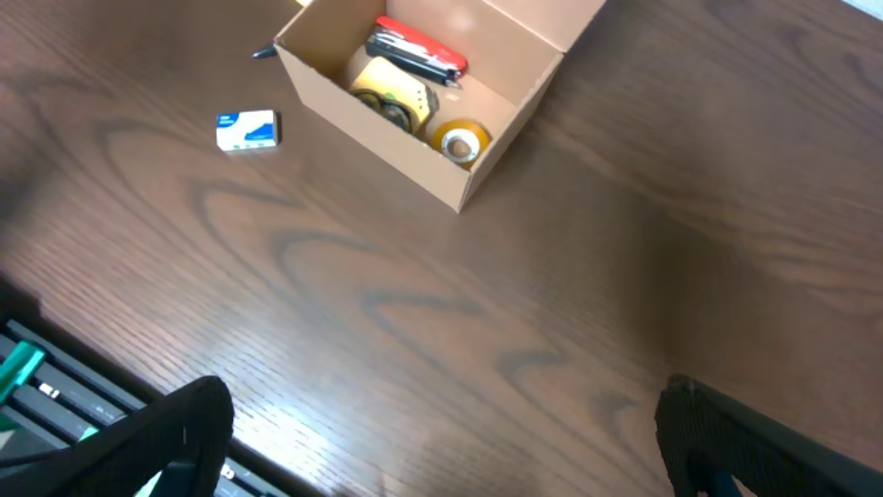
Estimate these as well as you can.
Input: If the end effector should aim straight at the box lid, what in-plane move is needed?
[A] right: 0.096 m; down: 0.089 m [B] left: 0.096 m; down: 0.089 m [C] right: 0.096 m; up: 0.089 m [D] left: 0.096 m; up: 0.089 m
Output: C
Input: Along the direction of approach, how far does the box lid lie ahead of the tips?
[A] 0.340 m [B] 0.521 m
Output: A
